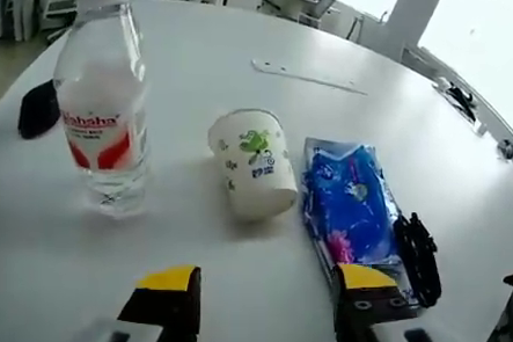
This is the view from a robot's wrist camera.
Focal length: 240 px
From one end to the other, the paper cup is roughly 10 cm.
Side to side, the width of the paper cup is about 6 cm.
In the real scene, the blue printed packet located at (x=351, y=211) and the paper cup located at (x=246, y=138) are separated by 12 cm, point to point.
